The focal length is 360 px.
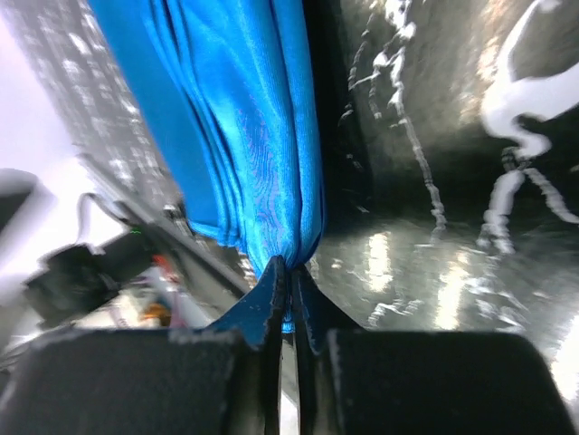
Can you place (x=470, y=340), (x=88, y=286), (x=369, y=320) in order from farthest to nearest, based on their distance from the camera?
(x=88, y=286)
(x=369, y=320)
(x=470, y=340)

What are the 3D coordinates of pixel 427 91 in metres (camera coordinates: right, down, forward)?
(0.035, -0.034, 0.093)

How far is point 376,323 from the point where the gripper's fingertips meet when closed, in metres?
0.06

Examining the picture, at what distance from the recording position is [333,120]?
123 mm

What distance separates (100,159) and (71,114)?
7.2 centimetres

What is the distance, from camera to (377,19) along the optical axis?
0.09m

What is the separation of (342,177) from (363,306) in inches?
2.78

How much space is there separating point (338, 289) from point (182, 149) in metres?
0.12

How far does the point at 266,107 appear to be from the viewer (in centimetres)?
12.3

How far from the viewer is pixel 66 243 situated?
0.73m

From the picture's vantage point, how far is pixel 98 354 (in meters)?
0.03

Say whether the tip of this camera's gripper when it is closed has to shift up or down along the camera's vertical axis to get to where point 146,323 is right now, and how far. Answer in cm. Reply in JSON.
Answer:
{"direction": "down", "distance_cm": 20.7}

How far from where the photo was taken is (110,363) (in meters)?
0.03

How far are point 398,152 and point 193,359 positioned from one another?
0.09 m

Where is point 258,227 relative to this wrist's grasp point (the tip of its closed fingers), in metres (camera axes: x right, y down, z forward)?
(-0.015, -0.017, 0.018)

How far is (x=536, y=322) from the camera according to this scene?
10.3cm

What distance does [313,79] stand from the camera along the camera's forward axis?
0.12 metres

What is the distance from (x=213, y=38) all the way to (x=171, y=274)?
0.43 meters

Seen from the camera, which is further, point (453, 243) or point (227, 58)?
point (227, 58)

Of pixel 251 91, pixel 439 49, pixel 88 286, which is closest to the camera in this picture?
pixel 439 49

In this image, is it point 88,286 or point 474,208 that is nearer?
point 474,208

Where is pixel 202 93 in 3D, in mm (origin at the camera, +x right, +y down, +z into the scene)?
(-41, -58, 160)

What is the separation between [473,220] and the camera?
0.335 ft

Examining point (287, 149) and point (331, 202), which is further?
point (331, 202)

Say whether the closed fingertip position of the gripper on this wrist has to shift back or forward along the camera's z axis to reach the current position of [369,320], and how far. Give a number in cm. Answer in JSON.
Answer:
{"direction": "forward", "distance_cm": 2.5}

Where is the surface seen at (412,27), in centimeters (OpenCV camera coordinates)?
(2.9, -4.8, 8.7)

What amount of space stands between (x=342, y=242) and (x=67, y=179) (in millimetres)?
703
